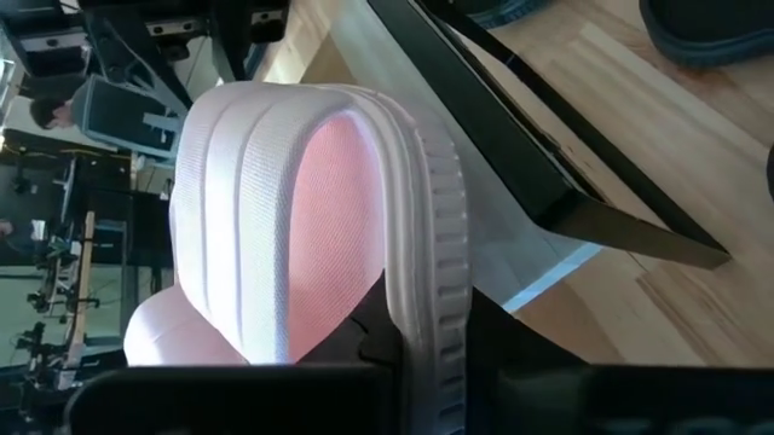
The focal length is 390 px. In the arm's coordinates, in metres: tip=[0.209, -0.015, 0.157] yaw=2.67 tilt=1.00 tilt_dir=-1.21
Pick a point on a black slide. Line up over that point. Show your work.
Black slide: at (708, 32)
Where the gripper would land: (642, 305)
Offset right in the image ≈ 0.058 m
Offset up in the image ≈ 0.127 m
Image right, in the arm's axes = (cos(yaw), sin(yaw)) = (cos(2.67), sin(2.67)) = (-0.891, 0.454)
Image up, in the arm's axes = (-sin(yaw), cos(yaw)) = (-0.454, -0.891)
Move = offset right * image right + offset up * image up = 0.058 * (-0.891, 0.454) + 0.127 * (-0.454, -0.891) = (-0.109, -0.087) m
Goal = tip + move = (0.209, -0.015) + (-0.109, -0.087) = (0.100, -0.102) m
Distance to move = sqrt((-0.109)^2 + (-0.087)^2) = 0.139 m
Lined up before moving (within 0.02 m)? 0.139 >= 0.02, so no
